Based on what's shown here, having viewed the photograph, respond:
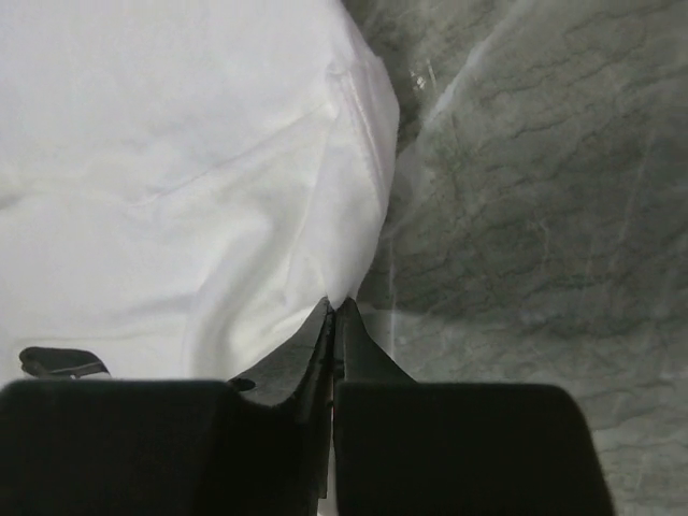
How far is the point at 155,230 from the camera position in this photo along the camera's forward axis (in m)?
0.175

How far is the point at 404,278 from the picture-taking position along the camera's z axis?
14.6cm

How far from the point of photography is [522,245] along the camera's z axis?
12.7 centimetres

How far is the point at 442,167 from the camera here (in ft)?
0.413

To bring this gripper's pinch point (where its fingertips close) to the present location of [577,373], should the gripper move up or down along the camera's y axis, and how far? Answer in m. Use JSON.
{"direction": "down", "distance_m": 0.020}

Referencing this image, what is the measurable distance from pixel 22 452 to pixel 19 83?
0.197 metres

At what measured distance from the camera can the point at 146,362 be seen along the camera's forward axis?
218 mm

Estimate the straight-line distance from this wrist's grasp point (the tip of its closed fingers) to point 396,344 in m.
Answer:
0.028

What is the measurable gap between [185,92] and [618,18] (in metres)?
0.128

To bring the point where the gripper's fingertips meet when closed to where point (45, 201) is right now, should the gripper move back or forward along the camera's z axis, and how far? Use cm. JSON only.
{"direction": "forward", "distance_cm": 4.4}

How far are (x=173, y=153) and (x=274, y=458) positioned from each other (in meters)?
0.135

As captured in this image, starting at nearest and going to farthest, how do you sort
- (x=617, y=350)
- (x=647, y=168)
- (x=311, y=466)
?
(x=311, y=466)
(x=647, y=168)
(x=617, y=350)

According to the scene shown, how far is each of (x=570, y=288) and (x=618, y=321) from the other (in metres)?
0.017

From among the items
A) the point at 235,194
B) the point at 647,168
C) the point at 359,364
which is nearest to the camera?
the point at 359,364

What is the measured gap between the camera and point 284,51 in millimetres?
126

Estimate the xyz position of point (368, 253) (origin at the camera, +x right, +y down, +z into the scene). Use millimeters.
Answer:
(5, -1, 145)

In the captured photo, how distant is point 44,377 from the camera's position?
261 millimetres

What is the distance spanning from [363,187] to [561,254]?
0.205 feet

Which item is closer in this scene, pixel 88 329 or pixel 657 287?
pixel 657 287

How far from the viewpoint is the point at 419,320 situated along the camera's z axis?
0.494 ft

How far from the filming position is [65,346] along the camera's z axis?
0.783ft

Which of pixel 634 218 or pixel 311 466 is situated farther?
pixel 634 218

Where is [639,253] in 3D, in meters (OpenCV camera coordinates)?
(0.080, -0.001, 0.116)

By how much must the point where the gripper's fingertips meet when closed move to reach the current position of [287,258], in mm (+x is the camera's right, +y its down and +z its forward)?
(-19, -17, 9)

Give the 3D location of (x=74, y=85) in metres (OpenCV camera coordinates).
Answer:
(-0.106, -0.065, 0.160)

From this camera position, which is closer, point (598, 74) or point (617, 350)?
point (598, 74)

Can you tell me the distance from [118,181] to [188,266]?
0.044 m
